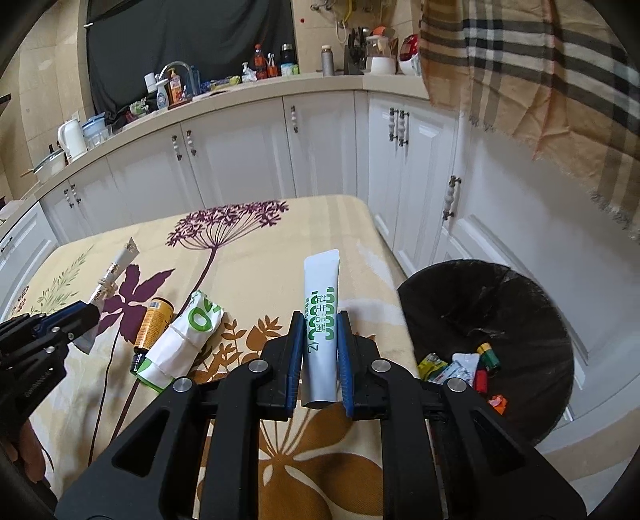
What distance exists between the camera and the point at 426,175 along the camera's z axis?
627 mm

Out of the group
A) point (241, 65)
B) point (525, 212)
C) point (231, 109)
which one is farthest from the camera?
point (241, 65)

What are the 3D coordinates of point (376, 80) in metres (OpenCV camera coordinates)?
(0.194, -0.626, 0.689)

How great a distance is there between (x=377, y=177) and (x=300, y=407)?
1025mm

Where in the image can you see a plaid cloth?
(540, 80)

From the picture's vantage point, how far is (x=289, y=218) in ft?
0.950

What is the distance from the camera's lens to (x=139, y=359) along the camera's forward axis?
13.8 cm

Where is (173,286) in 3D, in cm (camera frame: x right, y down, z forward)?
(-15.2, 2.9, 22.1)

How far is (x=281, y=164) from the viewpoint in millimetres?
1010

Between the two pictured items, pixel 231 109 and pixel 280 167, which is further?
pixel 280 167

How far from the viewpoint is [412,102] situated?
0.576 meters

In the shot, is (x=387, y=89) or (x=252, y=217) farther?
(x=387, y=89)

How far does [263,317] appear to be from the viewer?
0.186 meters

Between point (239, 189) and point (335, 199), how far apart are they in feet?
2.815

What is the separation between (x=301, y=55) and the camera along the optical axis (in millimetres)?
1105

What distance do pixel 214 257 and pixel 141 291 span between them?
0.319 feet

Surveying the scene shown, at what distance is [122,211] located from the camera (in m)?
0.935

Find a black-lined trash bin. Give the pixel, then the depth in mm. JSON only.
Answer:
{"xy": [492, 304], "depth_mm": 314}

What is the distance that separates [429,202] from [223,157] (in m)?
0.823
